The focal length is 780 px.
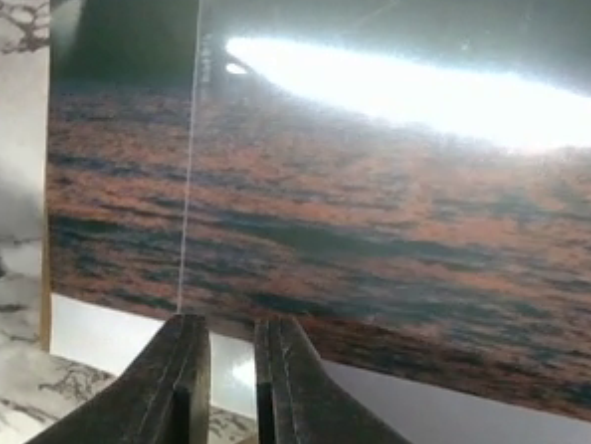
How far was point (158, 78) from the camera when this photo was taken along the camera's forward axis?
17.2 cm

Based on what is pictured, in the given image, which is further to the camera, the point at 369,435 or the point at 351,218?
the point at 351,218

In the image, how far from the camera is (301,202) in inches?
6.13

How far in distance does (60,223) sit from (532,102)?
0.12 metres

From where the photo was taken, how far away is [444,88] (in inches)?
5.43

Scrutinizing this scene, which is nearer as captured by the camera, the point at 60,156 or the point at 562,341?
the point at 562,341

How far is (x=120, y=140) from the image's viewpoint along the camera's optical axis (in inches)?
7.07

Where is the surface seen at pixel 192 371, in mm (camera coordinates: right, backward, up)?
(-15, -112, -22)

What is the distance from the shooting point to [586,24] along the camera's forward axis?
12.6cm

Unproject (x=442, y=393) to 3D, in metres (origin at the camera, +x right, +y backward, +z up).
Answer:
(0.027, -0.144, -0.031)

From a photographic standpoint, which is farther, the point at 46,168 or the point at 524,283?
the point at 46,168

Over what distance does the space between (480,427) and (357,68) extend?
69mm

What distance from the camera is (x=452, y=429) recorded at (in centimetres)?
14.5

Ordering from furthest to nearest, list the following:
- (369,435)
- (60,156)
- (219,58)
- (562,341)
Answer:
(60,156), (219,58), (562,341), (369,435)

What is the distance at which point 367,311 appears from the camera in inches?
5.91

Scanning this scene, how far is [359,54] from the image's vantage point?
146mm

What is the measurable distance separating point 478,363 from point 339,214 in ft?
0.12

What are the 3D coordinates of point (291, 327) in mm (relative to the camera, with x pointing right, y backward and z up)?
(-1, -131, -18)

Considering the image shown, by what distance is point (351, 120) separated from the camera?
14.9 centimetres

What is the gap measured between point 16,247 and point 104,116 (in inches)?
1.94

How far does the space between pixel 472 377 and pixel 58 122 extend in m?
0.11

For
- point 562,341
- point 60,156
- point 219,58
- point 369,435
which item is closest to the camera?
point 369,435

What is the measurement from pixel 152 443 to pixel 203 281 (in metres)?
0.09
